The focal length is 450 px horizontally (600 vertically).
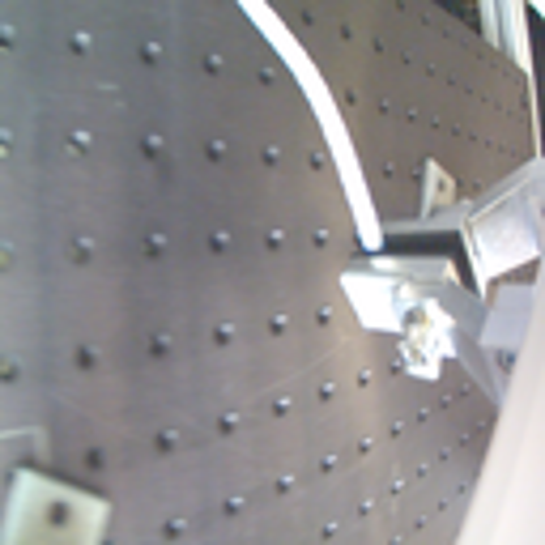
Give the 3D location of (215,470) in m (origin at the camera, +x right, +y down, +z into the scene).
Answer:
(-0.019, 0.054, 0.154)

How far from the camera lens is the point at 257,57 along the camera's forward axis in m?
0.168

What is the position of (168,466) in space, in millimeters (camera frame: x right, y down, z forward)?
(-34, 49, 143)

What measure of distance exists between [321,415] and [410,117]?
0.132 metres

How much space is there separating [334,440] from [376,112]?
119mm

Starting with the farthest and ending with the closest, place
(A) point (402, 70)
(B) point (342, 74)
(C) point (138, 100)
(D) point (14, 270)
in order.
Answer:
1. (A) point (402, 70)
2. (B) point (342, 74)
3. (C) point (138, 100)
4. (D) point (14, 270)

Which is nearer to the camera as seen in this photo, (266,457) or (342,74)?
(266,457)

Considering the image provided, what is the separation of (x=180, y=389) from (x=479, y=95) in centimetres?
25.6

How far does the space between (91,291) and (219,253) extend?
0.154 feet

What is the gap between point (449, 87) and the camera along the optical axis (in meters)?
0.258

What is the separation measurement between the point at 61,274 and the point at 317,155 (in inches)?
4.36

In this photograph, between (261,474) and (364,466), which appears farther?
(364,466)

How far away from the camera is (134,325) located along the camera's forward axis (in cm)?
13.7

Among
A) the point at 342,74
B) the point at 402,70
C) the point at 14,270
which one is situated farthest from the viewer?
the point at 402,70

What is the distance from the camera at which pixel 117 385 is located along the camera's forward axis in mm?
133

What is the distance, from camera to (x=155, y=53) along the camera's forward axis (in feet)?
0.466

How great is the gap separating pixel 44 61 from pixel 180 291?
0.234 feet

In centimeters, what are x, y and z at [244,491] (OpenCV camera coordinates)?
(-0.9, 6.2, 16.1)

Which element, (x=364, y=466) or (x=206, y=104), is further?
(x=364, y=466)

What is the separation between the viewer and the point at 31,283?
0.118 metres

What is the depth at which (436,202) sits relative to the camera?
0.778 ft

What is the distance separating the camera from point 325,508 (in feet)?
0.613

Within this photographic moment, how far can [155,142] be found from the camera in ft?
0.467
